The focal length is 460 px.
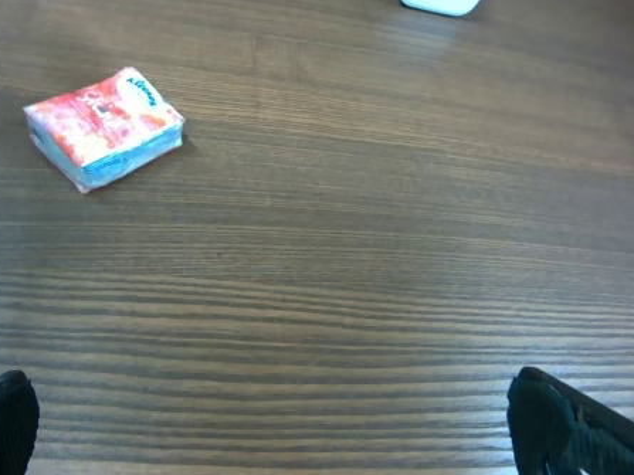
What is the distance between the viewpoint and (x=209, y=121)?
0.31 metres

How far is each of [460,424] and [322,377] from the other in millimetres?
80

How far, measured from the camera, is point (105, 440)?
7.66 inches

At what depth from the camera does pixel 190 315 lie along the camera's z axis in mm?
235

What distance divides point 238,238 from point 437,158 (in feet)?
0.58

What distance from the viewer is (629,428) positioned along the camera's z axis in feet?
0.25

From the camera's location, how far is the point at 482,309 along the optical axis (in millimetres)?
301

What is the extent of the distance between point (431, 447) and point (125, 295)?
0.579 ft

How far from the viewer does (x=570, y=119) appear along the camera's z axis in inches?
17.82

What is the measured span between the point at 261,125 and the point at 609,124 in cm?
35.7

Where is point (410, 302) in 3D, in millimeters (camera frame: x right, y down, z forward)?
(56, 39, 286)

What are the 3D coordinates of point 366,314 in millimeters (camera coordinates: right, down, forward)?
(28, 44, 271)

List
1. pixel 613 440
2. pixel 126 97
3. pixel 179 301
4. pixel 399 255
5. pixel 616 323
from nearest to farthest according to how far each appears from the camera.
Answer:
pixel 613 440
pixel 179 301
pixel 126 97
pixel 399 255
pixel 616 323

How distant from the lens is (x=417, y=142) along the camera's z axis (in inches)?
14.32

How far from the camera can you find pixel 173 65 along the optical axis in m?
0.32

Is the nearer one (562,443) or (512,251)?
(562,443)

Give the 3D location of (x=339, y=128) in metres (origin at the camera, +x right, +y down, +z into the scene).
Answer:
(0.016, -0.081, 0.344)

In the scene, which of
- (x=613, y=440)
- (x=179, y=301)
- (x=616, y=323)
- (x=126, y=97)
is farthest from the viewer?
(x=616, y=323)

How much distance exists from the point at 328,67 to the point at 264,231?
0.570ft

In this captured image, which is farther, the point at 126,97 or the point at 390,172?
the point at 390,172

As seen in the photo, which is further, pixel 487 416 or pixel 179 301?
pixel 487 416

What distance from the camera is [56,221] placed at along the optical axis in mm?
235

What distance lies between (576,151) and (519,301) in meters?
0.19
